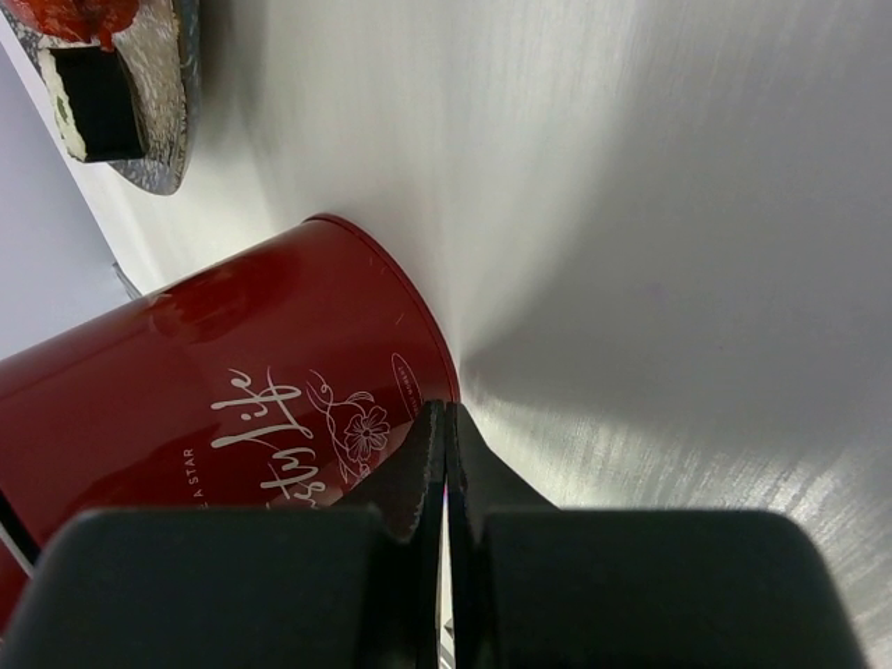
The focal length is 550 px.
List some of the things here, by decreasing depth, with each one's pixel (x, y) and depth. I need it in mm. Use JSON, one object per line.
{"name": "black and white sushi", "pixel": [91, 89], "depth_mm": 205}
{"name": "gray plate", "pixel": [160, 50], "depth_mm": 176}

